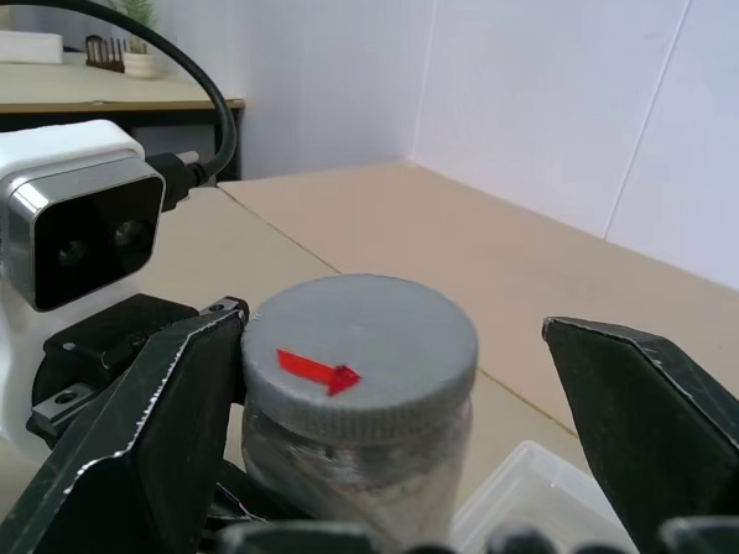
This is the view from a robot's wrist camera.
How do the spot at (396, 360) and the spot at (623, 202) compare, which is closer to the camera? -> spot at (396, 360)
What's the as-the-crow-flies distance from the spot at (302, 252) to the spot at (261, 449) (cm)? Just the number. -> 48.9
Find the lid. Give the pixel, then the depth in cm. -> (359, 351), 9.6 centimetres
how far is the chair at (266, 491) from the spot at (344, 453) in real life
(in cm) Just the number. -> No chair in view
